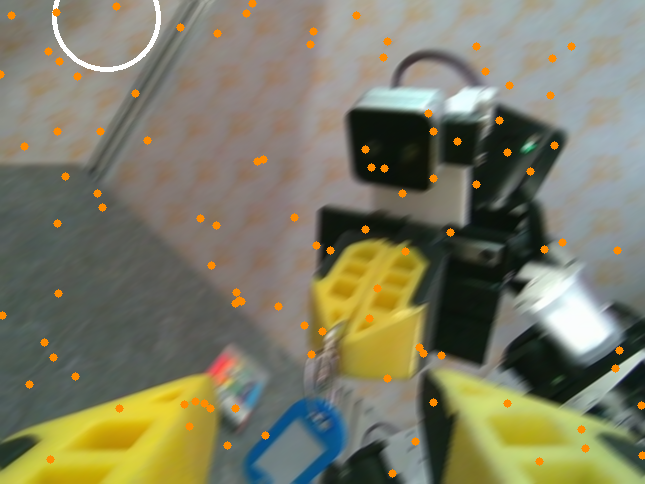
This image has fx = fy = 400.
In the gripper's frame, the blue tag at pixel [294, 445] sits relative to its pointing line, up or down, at 4.4 centimetres down.
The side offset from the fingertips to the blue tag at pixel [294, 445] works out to 0.9 centimetres to the left.
